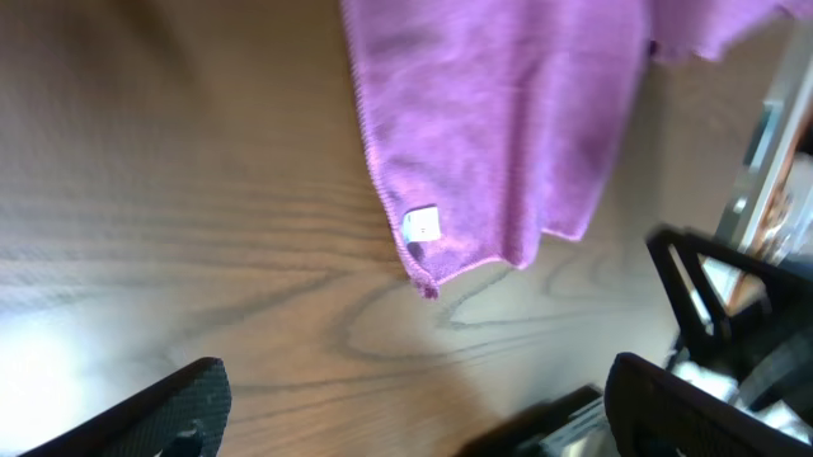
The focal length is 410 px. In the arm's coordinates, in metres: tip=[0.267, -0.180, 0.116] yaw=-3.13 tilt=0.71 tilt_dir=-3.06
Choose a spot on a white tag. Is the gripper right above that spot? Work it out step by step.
White tag: pixel (422, 220)
Where the gripper would land: (221, 214)
Gap right in the image ~ 0.115 m
Gap up in the image ~ -0.029 m
Image right, in the arm's axes = (cos(yaw), sin(yaw)) = (cos(-3.13), sin(-3.13)) = (-1.000, -0.012)
Image up, in the arm's axes = (-sin(yaw), cos(yaw)) = (0.012, -1.000)
Move = gap right * image right + gap up * image up = 0.115 * (-1.000, -0.012) + (-0.029) * (0.012, -1.000) = (-0.115, 0.028) m
Target = tip + move = (0.267, -0.180) + (-0.115, 0.028) = (0.152, -0.152) m
Distance to move = sqrt((-0.115)**2 + 0.028**2) = 0.118 m
Lined up (within 0.02 m)? 0.118 >= 0.02, so no
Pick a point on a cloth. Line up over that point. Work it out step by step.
Cloth: pixel (496, 78)
Where the gripper would land: (221, 214)
Gap right in the image ~ 0.173 m
Gap up in the image ~ 0.053 m
Image right, in the arm's axes = (cos(yaw), sin(yaw)) = (cos(-3.13), sin(-3.13)) = (-1.000, -0.012)
Image up, in the arm's axes = (-sin(yaw), cos(yaw)) = (0.012, -1.000)
Move = gap right * image right + gap up * image up = 0.173 * (-1.000, -0.012) + 0.053 * (0.012, -1.000) = (-0.172, -0.055) m
Target = tip + move = (0.267, -0.180) + (-0.172, -0.055) = (0.095, -0.235) m
Distance to move = sqrt((-0.172)**2 + (-0.055)**2) = 0.181 m
Lined up before moving (within 0.02 m)? 0.181 >= 0.02, so no
